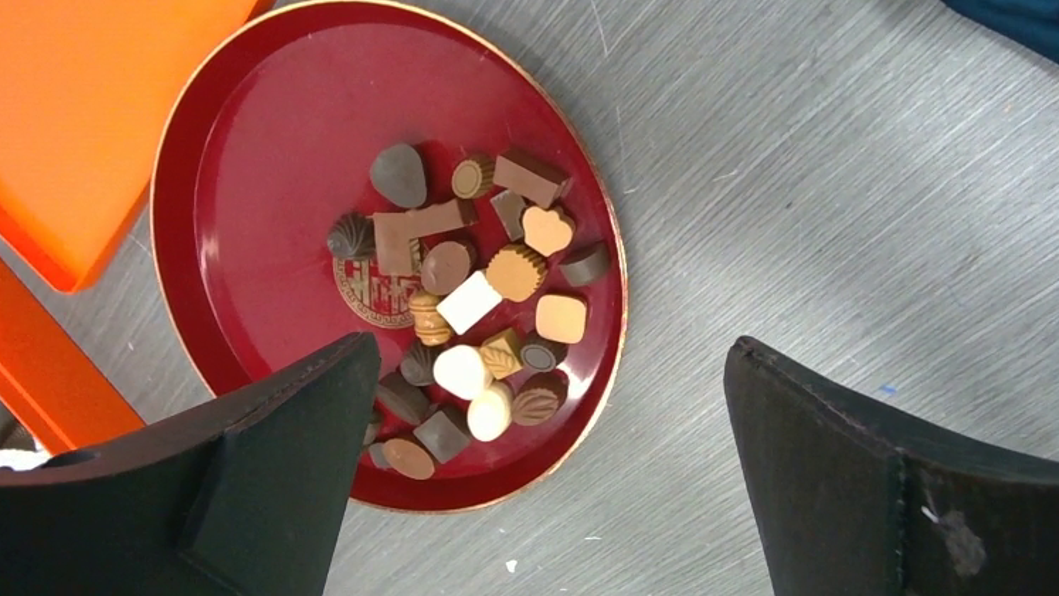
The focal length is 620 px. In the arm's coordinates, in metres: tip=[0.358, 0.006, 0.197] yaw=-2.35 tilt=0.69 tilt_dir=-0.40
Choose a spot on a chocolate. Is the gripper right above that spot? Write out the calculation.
Chocolate: at (396, 170)
Where the gripper would land: (655, 228)
Error right in the image ≈ -0.134 m
Error up in the image ≈ 0.029 m
Image right, in the arm's axes = (cos(yaw), sin(yaw)) = (cos(-2.35), sin(-2.35)) = (-0.703, -0.711)
Image up, in the arm's axes = (-sin(yaw), cos(yaw)) = (0.711, -0.703)
Move = error right · image right + error up · image up = -0.134 · (-0.703, -0.711) + 0.029 · (0.711, -0.703) = (0.115, 0.075) m
Goal = tip + move = (0.358, 0.006) + (0.115, 0.075) = (0.473, 0.081) m
Length of the move = √(0.115² + 0.075²) = 0.137 m
Lined up (within 0.02 m)? 0.137 ≥ 0.02, so no
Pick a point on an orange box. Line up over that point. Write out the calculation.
Orange box: at (104, 4)
Where the gripper would land: (655, 228)
Error right in the image ≈ -0.339 m
Error up in the image ≈ 0.127 m
Image right, in the arm's axes = (cos(yaw), sin(yaw)) = (cos(-2.35), sin(-2.35)) = (-0.703, -0.711)
Image up, in the arm's axes = (-sin(yaw), cos(yaw)) = (0.711, -0.703)
Move = error right · image right + error up · image up = -0.339 · (-0.703, -0.711) + 0.127 · (0.711, -0.703) = (0.329, 0.152) m
Goal = tip + move = (0.358, 0.006) + (0.329, 0.152) = (0.687, 0.158) m
Length of the move = √(0.329² + 0.152²) = 0.362 m
Already lined up (within 0.02 m)? 0.362 ≥ 0.02, so no
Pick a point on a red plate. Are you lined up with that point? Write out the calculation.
Red plate: at (346, 75)
Where the gripper would land: (655, 228)
Error right in the image ≈ -0.173 m
Error up in the image ≈ 0.080 m
Image right, in the arm's axes = (cos(yaw), sin(yaw)) = (cos(-2.35), sin(-2.35)) = (-0.703, -0.711)
Image up, in the arm's axes = (-sin(yaw), cos(yaw)) = (0.711, -0.703)
Move = error right · image right + error up · image up = -0.173 · (-0.703, -0.711) + 0.080 · (0.711, -0.703) = (0.178, 0.067) m
Goal = tip + move = (0.358, 0.006) + (0.178, 0.067) = (0.536, 0.073) m
Length of the move = √(0.178² + 0.067²) = 0.190 m
Lined up (within 0.02 m)? 0.190 ≥ 0.02, so no
